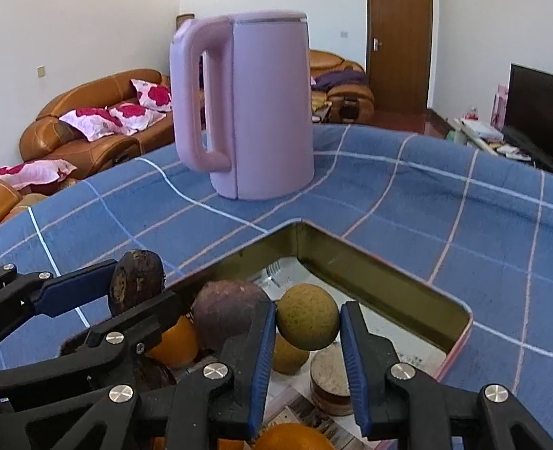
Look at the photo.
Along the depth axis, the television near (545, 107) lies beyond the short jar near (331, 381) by 967 mm.
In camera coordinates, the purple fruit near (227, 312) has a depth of 168 mm.
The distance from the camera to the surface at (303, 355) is 170 mm.
